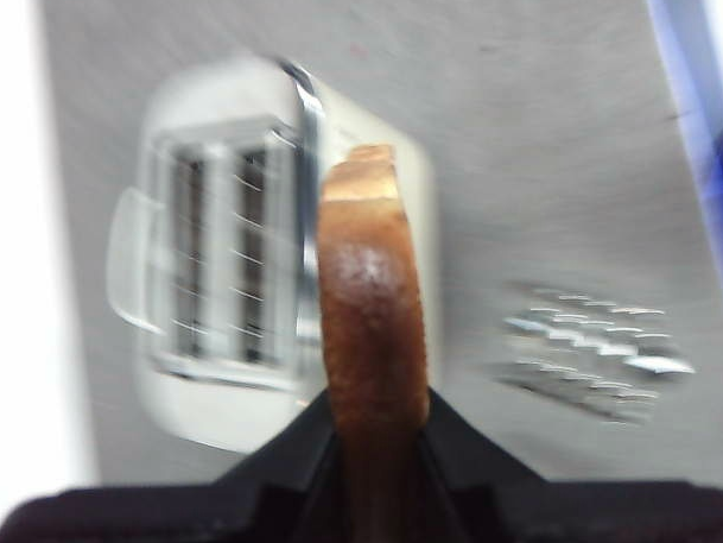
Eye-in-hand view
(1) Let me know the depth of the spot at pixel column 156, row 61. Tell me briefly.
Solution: Along the camera's viewing axis, the spot at pixel column 156, row 61 is 68 centimetres out.
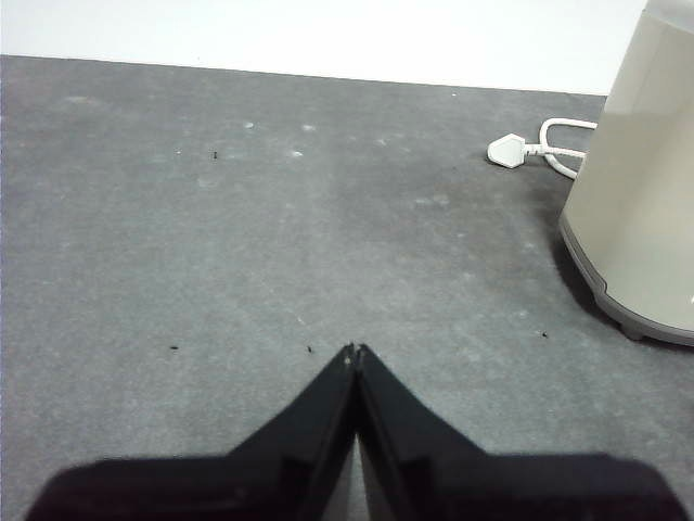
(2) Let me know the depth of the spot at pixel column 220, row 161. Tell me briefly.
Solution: Along the camera's viewing axis, the spot at pixel column 220, row 161 is 45 centimetres out.
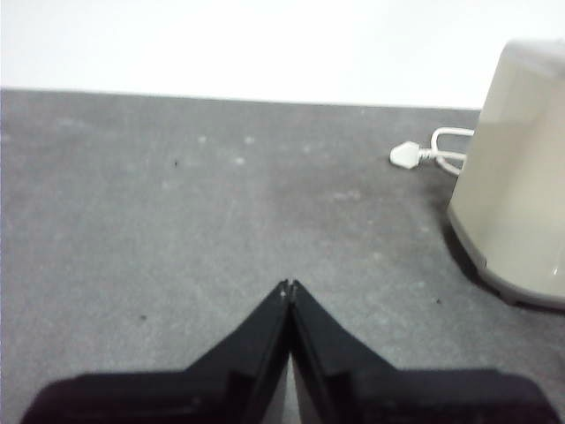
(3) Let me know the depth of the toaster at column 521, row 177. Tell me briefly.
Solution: Along the camera's viewing axis, the toaster at column 521, row 177 is 28 centimetres out.
